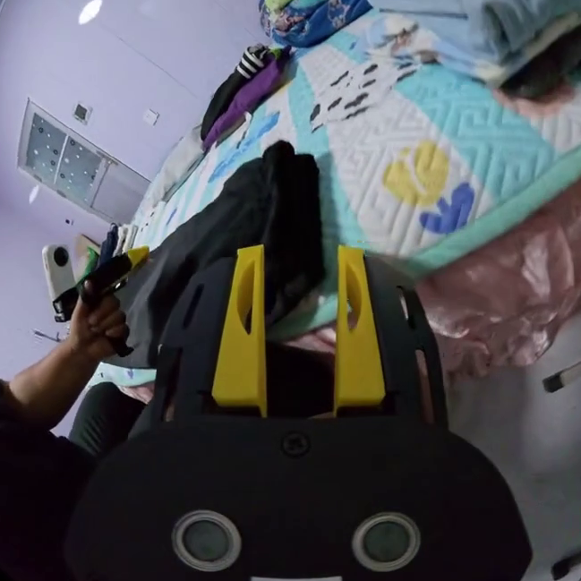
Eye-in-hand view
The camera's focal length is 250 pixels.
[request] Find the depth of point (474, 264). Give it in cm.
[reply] 17.6 centimeters
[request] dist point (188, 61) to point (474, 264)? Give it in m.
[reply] 2.011 meters
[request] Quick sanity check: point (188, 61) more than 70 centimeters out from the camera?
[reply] yes
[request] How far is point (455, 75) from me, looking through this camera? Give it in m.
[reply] 0.156 meters
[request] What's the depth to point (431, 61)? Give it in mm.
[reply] 185 millimeters
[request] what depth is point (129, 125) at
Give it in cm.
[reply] 153.4 centimeters
